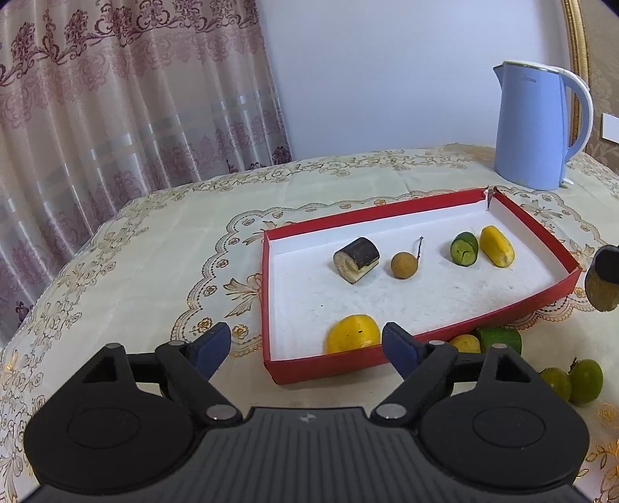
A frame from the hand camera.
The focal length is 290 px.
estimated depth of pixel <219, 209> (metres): 0.514
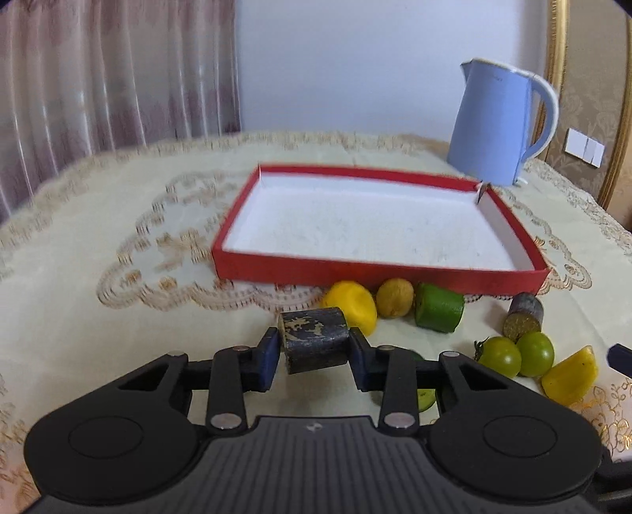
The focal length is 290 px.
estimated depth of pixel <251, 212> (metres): 0.332
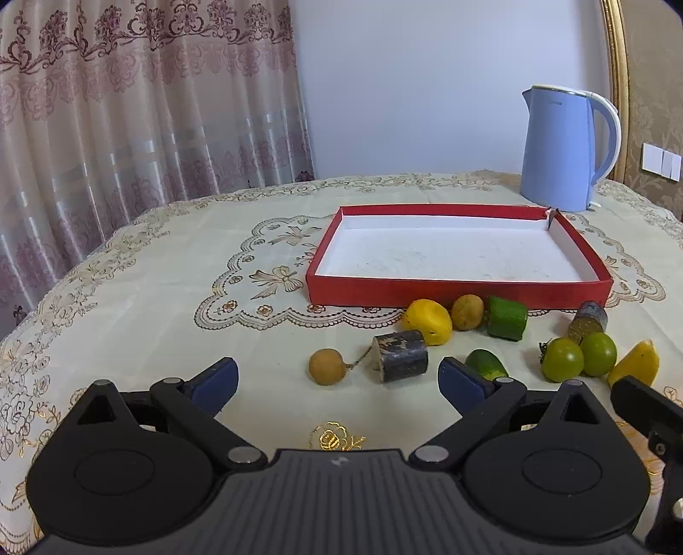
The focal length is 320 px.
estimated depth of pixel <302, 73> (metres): 1.192
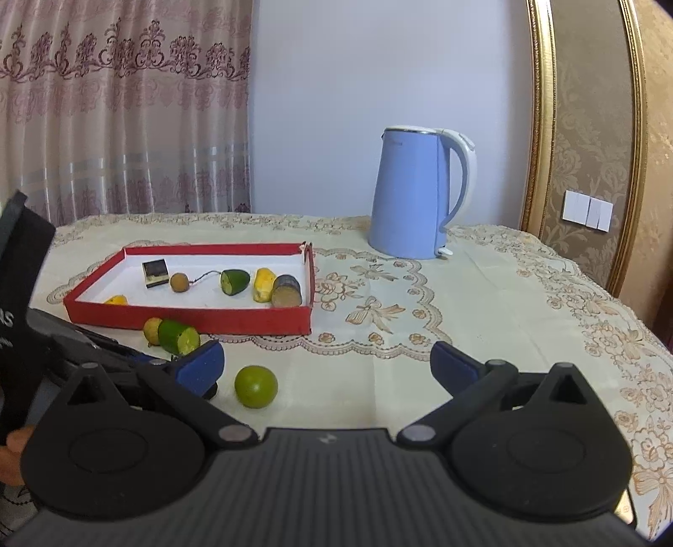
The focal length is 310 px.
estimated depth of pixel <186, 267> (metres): 0.468
